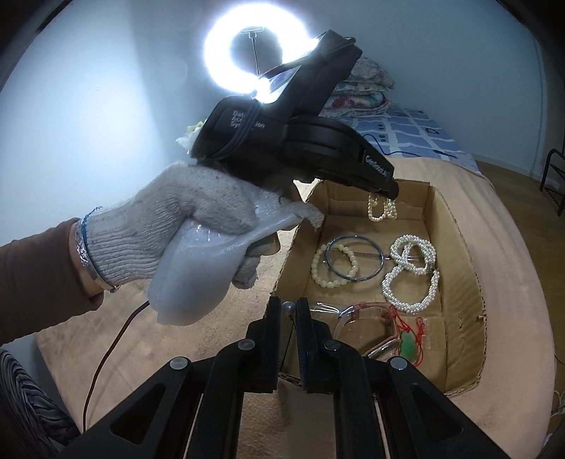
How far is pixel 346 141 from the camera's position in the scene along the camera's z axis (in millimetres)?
94

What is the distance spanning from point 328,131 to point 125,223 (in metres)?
0.125

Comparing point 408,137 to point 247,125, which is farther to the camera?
point 408,137

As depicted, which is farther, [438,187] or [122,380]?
[438,187]

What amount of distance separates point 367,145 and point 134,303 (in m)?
0.365

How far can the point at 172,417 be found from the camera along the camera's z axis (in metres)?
0.041

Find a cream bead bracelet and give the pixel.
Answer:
[381, 210]

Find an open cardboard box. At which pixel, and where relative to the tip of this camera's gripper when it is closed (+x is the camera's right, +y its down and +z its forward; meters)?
(458, 274), offset (0.171, -0.008, 0.032)

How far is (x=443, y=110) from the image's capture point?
0.962 metres

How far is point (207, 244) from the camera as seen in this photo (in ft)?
0.384

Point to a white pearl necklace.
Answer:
(413, 271)

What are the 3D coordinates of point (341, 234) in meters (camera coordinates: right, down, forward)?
(0.079, -0.016, 0.289)

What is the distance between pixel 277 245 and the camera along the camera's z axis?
0.510 feet

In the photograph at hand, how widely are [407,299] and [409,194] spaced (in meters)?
0.154

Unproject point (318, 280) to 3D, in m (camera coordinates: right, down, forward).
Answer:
(0.039, 0.038, 0.236)

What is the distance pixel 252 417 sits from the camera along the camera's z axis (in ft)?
0.494

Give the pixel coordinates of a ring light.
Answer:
(258,53)

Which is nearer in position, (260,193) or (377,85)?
(260,193)

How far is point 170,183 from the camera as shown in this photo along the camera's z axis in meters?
0.098

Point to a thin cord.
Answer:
[289,308]

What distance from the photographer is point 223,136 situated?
0.083 meters

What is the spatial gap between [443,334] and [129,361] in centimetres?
37.0

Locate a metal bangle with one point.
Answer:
(353, 260)
